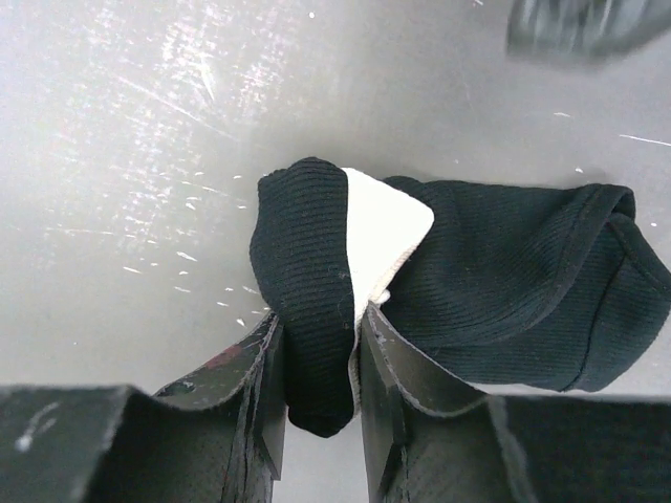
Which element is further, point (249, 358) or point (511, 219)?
point (511, 219)

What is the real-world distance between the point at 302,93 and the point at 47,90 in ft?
0.264

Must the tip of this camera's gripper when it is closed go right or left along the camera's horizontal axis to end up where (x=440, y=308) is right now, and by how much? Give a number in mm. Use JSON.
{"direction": "right", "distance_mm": 39}

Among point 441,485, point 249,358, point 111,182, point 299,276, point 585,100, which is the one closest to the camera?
point 441,485

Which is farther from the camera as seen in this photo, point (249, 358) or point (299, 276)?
point (299, 276)

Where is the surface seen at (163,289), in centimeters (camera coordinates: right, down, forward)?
(-6.3, 1.3, 15.0)

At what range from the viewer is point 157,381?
0.160 m

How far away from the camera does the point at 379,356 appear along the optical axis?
0.309 ft

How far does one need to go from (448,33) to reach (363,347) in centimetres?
11.3

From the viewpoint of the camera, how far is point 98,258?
14.4cm

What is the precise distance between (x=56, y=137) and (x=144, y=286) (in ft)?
0.185

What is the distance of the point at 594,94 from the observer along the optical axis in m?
0.159

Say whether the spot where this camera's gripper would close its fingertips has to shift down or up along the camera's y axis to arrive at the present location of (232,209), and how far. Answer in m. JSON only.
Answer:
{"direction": "up", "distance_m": 0.037}

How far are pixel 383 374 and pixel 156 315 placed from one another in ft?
0.338

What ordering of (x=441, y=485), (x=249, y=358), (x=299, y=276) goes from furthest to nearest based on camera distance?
1. (x=299, y=276)
2. (x=249, y=358)
3. (x=441, y=485)

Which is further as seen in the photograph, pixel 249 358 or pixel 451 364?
pixel 451 364

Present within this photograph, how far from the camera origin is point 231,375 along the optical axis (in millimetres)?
82

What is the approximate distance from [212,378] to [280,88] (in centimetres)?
10.0

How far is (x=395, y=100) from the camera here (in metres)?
0.147

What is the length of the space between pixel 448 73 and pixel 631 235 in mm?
94

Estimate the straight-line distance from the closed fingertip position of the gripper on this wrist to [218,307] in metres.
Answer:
0.041

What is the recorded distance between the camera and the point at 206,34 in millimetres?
131

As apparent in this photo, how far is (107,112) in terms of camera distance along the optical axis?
13.2cm

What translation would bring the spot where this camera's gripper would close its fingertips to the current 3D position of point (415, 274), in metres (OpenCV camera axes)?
(0.031, -0.014, -0.011)

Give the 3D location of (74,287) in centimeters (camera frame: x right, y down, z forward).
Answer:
(-9.3, 1.2, 14.5)

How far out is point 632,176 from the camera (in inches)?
6.75

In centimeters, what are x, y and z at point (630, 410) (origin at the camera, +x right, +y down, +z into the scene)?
(2.5, 1.3, 3.4)
